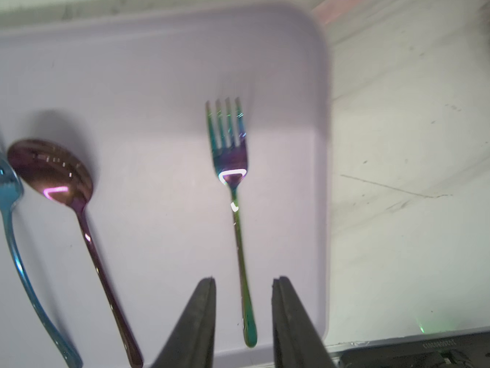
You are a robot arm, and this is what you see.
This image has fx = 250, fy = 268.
If the camera were rotated 180 degrees about its viewing axis, would the black block at (436, 349) appear to the right of the gripper?
1: no
2: yes
1
Which side of the gripper, from the camera's view, would a correct description put the black block at (436, 349) on, left or right?
1: right
2: left
1
